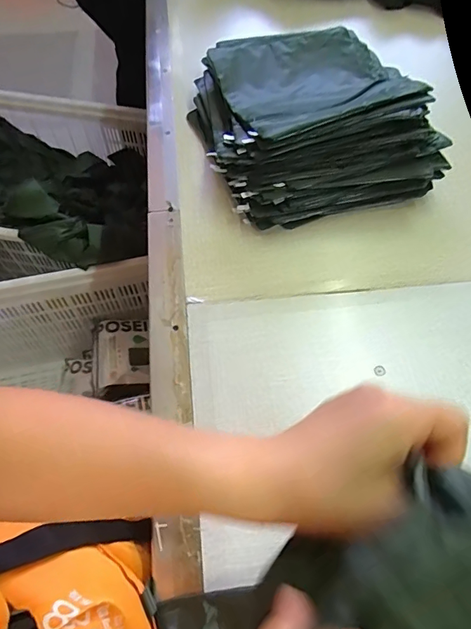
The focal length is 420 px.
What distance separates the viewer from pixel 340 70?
745 millimetres

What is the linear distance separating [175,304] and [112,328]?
694mm

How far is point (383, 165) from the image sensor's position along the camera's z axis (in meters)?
0.613

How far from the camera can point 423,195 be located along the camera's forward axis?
66.4 cm

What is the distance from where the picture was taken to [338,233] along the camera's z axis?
0.636 m

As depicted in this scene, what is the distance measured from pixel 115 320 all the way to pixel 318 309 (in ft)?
2.621

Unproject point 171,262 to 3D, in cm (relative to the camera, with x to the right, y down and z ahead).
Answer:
(-9.2, -7.5, 61.0)

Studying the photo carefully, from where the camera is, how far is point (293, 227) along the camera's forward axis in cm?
63.9

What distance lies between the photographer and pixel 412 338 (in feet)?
1.814

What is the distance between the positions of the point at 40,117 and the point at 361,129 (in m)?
1.275

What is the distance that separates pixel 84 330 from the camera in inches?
49.03

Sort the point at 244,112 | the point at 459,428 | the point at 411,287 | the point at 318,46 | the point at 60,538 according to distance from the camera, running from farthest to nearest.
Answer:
the point at 318,46 > the point at 244,112 > the point at 411,287 > the point at 60,538 > the point at 459,428

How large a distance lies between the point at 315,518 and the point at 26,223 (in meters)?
1.140

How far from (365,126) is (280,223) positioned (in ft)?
0.593

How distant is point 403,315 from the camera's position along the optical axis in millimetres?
570

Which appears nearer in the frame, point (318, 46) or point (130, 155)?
point (318, 46)

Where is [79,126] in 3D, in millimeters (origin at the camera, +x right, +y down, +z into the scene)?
(-547, -660, 1486)

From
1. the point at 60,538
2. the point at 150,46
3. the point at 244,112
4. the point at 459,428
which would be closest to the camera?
the point at 459,428

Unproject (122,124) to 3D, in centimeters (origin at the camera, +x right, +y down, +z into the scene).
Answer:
(-38.9, -65.7, 146.3)

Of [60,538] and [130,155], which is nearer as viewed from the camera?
[60,538]

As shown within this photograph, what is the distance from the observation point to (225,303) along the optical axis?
1.890 feet

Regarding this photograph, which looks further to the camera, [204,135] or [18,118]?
[18,118]

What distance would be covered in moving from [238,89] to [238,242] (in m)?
0.280
